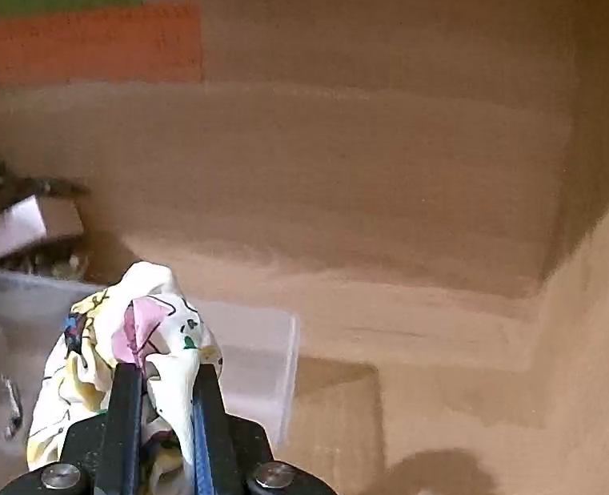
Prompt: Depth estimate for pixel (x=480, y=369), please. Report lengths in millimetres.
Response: 413

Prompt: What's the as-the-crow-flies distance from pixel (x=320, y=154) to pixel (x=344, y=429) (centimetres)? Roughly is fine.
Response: 21

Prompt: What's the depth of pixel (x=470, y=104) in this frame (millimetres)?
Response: 365

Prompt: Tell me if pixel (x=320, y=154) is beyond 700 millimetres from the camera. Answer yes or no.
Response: No

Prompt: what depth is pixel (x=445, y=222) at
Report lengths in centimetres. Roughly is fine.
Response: 41

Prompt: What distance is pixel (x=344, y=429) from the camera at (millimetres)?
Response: 335

